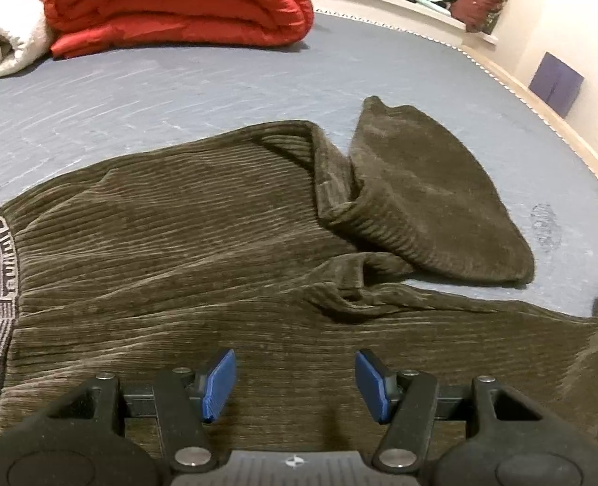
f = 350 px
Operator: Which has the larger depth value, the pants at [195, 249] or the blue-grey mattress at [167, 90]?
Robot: the blue-grey mattress
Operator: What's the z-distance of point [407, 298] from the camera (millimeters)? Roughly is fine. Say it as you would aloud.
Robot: two hundred seventy-seven millimetres
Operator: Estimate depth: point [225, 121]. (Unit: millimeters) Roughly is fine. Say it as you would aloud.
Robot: four hundred forty-four millimetres
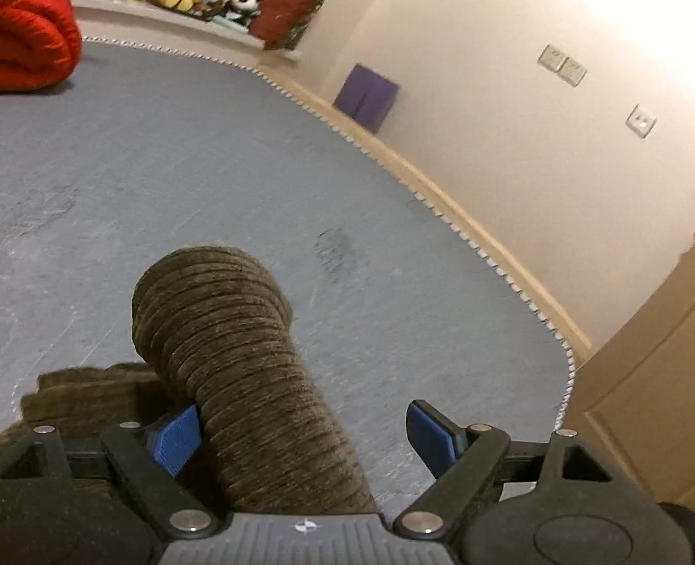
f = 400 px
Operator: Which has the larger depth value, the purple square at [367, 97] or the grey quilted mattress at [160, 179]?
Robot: the purple square
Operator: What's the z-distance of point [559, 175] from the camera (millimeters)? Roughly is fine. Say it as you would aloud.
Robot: one thousand one hundred ninety-two millimetres
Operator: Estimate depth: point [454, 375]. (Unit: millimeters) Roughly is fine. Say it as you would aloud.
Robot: four hundred ninety-seven millimetres
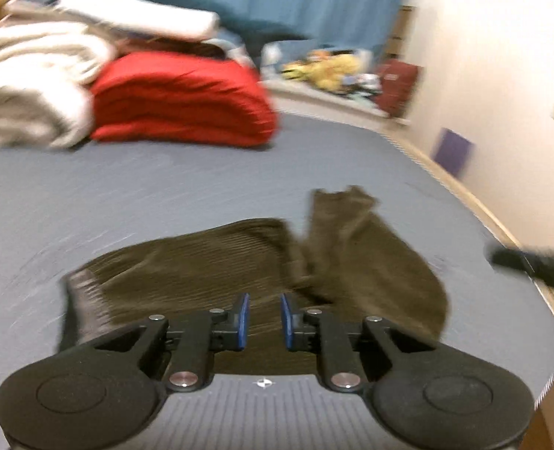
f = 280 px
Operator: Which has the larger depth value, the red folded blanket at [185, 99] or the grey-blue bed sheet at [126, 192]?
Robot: the red folded blanket
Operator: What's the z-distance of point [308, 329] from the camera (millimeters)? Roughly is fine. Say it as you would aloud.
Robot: one hundred one millimetres
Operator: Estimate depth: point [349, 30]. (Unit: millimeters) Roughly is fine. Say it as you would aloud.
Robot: one thousand six hundred ninety-two millimetres
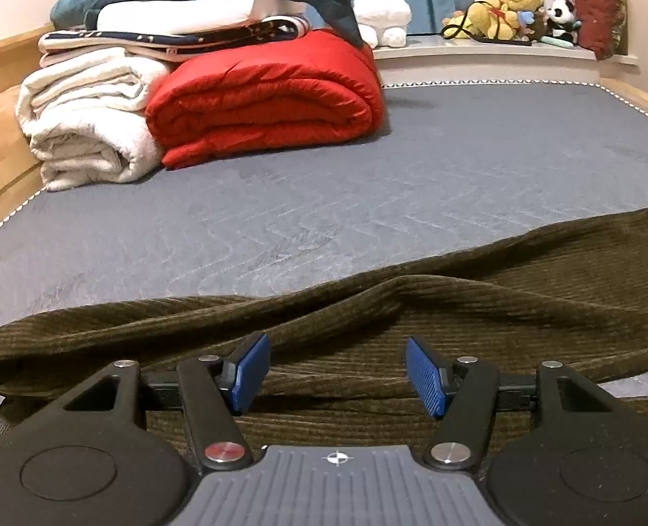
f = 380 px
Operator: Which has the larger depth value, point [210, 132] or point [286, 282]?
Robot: point [210, 132]
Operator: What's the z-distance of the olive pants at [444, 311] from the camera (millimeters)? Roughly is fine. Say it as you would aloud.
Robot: three hundred forty-two millimetres
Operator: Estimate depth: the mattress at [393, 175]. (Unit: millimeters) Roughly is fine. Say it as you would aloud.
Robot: six hundred sixty-nine millimetres
